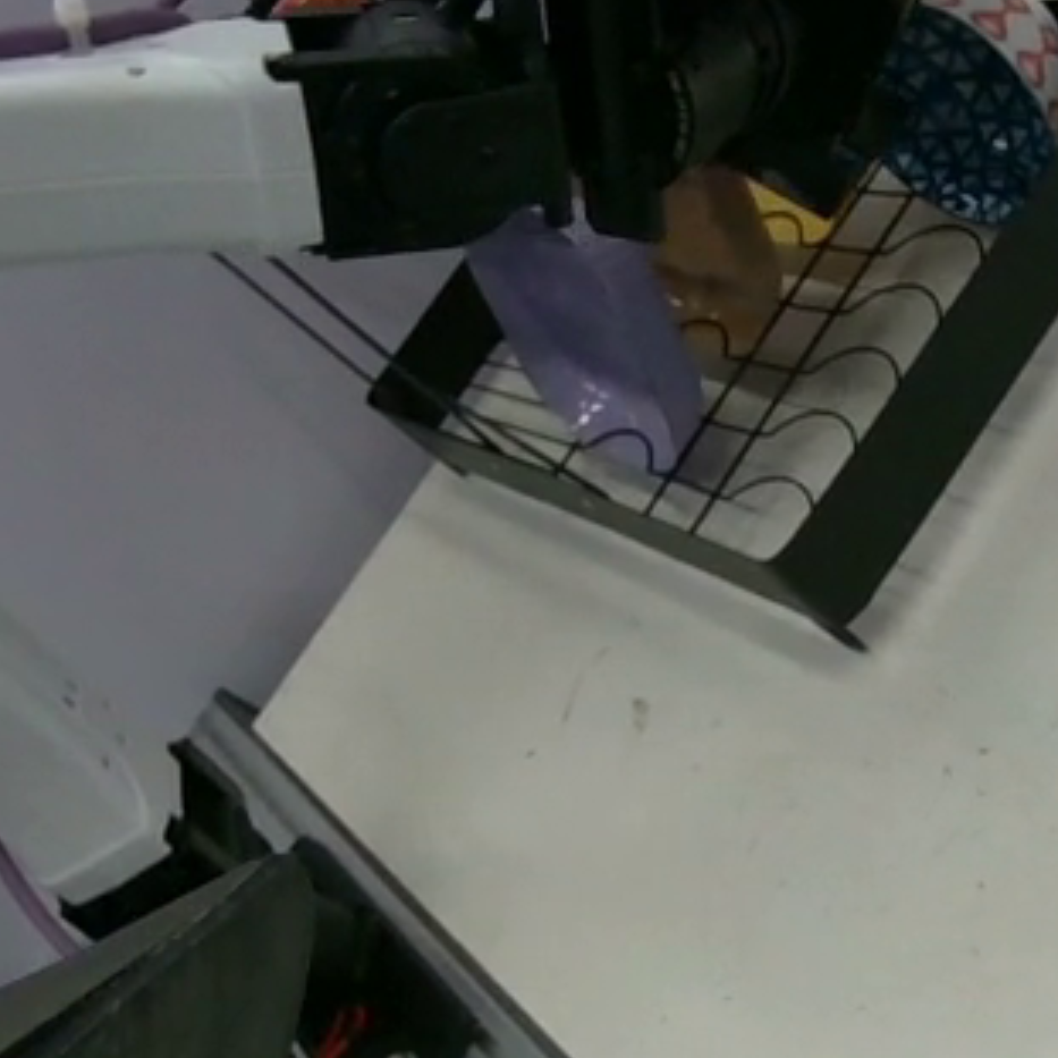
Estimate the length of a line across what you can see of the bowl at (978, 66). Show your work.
Real size: about 9.9 cm
Opposite edges: (919, 191), (1033, 2)
Apparent size = sqrt((1033 - 919)^2 + (191 - 2)^2) = 221 px
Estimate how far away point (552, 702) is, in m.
0.66
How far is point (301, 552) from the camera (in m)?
0.87
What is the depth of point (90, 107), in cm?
35.5
